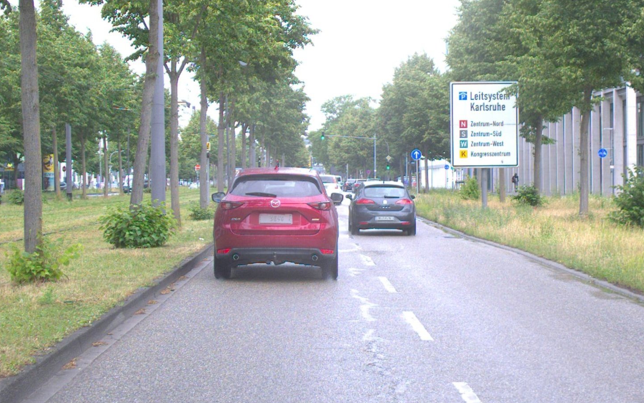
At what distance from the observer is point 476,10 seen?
2310 inches

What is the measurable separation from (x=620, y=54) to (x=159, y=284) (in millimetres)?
22903

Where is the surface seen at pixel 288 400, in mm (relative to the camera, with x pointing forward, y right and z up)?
(10448, -233, -1355)

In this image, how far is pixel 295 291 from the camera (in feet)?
65.6

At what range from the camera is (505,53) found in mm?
57927

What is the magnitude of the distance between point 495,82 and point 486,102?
755 mm

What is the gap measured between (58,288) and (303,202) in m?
5.04

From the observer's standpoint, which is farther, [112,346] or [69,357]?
[112,346]

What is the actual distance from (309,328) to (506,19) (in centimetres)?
4484

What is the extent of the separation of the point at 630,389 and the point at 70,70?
7002 centimetres

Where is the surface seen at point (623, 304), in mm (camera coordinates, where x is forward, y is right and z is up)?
(18283, 3617, -1232)

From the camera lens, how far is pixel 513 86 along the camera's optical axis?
176ft

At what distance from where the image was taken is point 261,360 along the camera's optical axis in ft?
41.4

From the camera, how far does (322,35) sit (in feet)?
191

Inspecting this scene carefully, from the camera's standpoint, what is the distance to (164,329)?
48.8 feet

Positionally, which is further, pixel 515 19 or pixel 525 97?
pixel 515 19

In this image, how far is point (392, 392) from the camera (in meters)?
10.9

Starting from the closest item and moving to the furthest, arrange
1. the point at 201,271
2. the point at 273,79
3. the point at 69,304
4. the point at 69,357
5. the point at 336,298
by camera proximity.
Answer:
the point at 69,357 → the point at 69,304 → the point at 336,298 → the point at 201,271 → the point at 273,79

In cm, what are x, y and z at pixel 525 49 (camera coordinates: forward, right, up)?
(5701, 762, 565)

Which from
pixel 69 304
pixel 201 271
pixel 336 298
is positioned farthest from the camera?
pixel 201 271

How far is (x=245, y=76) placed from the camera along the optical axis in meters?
57.1

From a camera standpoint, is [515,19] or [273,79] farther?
[273,79]

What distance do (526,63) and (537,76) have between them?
879 cm
